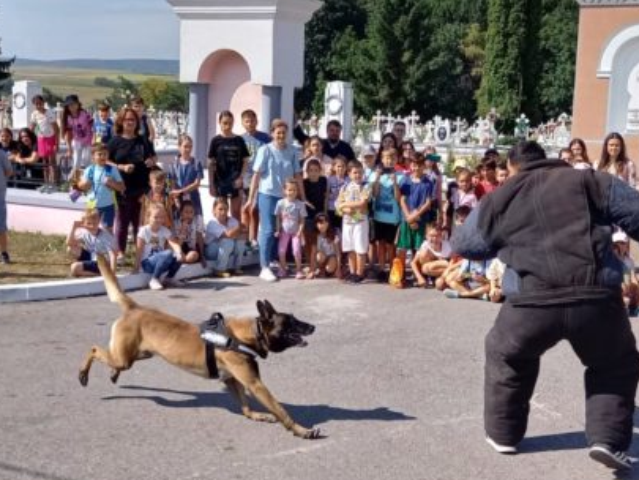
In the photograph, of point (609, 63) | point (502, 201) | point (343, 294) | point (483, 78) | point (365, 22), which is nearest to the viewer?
point (502, 201)

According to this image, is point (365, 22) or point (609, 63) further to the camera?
point (365, 22)

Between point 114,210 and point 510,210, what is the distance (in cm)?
658

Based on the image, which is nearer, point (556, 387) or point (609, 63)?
point (556, 387)

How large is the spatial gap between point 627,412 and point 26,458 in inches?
130

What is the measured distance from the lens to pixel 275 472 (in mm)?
4890

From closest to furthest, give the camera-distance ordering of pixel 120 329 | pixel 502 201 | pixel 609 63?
pixel 502 201, pixel 120 329, pixel 609 63

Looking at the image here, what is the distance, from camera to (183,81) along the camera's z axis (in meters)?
13.9

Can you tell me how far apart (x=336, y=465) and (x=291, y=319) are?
91 cm

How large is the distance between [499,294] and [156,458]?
508 centimetres

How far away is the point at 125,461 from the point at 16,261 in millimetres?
6444

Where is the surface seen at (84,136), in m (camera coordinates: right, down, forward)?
(-4.38, -1.95, 17.28)

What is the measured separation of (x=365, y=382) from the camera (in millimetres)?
6534

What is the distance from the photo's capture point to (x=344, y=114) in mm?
17801

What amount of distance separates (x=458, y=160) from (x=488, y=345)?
53.0ft

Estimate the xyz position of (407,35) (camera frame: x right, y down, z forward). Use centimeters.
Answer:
(446, -1034, 4462)

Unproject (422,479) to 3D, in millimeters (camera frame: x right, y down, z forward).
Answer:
(550, 1278, 4775)

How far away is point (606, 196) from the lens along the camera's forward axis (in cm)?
478

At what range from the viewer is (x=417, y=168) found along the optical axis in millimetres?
10199

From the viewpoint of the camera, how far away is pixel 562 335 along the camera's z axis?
4774 mm

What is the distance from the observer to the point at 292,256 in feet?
35.5

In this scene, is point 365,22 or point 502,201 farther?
point 365,22

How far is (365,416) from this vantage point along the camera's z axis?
5802 millimetres
